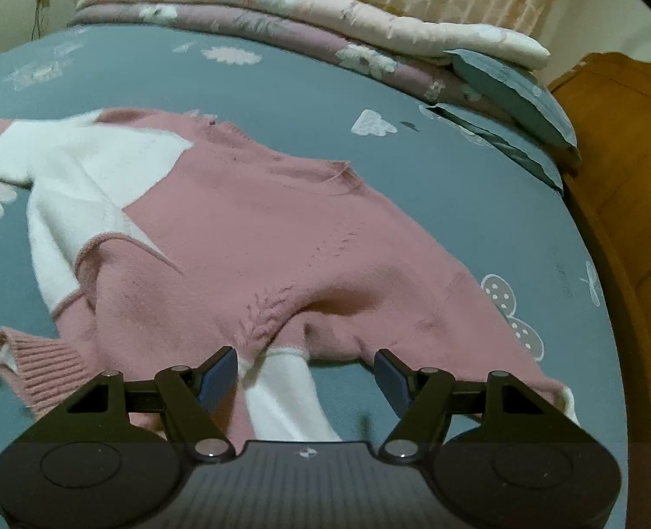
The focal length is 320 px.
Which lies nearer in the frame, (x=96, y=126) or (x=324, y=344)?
(x=324, y=344)

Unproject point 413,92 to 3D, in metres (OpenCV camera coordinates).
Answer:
(0.238, -0.457, 0.744)

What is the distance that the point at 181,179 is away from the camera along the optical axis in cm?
27.3

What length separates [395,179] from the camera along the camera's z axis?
0.394 meters

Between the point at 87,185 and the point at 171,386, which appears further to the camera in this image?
the point at 87,185

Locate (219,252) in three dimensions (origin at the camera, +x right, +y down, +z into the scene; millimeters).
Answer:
(-80, -10, 235)

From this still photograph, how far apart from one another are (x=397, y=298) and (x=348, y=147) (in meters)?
0.248

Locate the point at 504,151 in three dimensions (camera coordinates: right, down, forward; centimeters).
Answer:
(45.5, -28.9, 68.8)

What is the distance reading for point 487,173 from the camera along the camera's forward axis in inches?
21.30

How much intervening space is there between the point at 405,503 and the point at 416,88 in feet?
2.912

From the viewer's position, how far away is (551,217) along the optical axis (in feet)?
1.765

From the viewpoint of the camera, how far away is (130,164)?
0.884ft

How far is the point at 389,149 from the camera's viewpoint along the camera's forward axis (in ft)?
1.474

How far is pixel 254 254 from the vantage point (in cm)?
24.3

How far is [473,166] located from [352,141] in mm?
260

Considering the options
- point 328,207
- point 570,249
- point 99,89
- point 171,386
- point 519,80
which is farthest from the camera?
point 519,80

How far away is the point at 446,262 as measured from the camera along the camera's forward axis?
0.300 m

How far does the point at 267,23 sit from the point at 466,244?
818 millimetres

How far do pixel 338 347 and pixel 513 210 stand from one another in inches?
17.26

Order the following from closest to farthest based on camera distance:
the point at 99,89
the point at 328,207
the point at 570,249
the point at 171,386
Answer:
1. the point at 171,386
2. the point at 328,207
3. the point at 99,89
4. the point at 570,249

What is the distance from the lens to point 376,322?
9.03 inches

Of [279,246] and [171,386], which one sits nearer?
[171,386]

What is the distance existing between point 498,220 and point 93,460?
0.499 m
